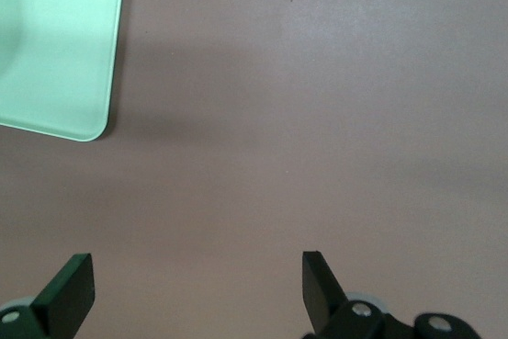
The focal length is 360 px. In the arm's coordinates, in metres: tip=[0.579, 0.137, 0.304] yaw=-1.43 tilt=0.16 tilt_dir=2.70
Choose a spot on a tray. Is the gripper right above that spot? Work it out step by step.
Tray: pixel (28, 64)
Spot straight below the gripper: (231, 115)
Error right in the image ≈ -0.261 m
Error up in the image ≈ 0.067 m
Image right, in the arm's axes = (cos(yaw), sin(yaw)) = (cos(-1.43), sin(-1.43)) = (0.140, -0.990)
Image up, in the arm's axes = (-sin(yaw), cos(yaw)) = (0.990, 0.140)
Move = error right · image right + error up · image up = -0.261 · (0.140, -0.990) + 0.067 · (0.990, 0.140) = (0.030, 0.268) m
New position = tip + move = (0.579, 0.137) + (0.030, 0.268) = (0.609, 0.405) m
Distance to move = √(0.030² + 0.268²) = 0.270 m
Lined up (within 0.02 m)? 0.270 ≥ 0.02, so no
